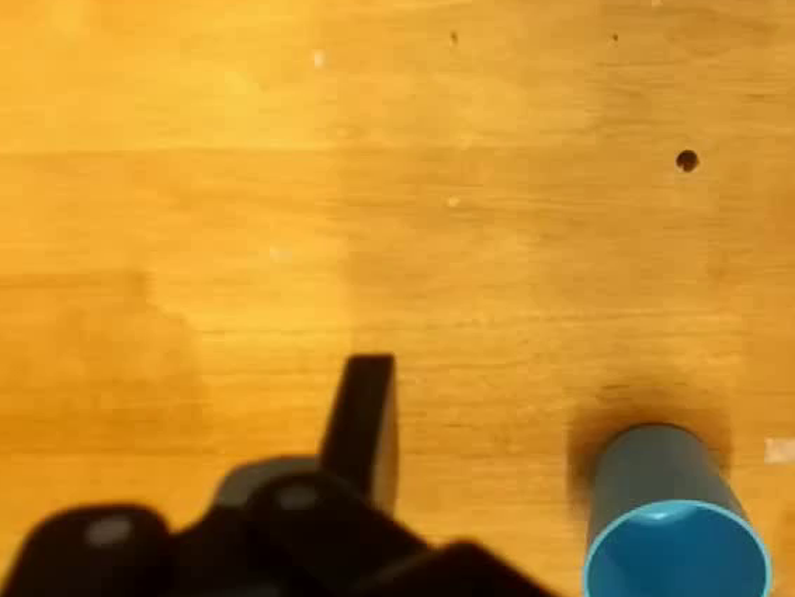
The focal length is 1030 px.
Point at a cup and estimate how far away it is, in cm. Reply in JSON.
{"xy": [670, 566], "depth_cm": 47.9}
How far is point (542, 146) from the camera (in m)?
0.447
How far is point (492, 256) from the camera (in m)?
0.467
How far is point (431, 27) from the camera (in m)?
0.432
